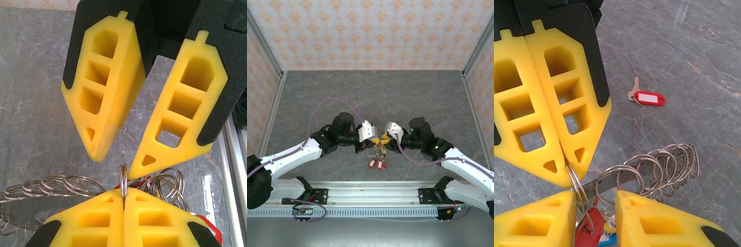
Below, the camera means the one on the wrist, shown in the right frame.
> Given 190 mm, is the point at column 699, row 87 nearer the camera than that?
no
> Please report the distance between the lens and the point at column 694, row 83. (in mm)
392 mm
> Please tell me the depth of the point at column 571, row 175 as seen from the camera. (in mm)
96 mm
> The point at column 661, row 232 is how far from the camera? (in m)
0.075 m
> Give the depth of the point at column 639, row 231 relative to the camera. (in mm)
64 mm
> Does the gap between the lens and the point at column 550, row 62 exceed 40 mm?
yes
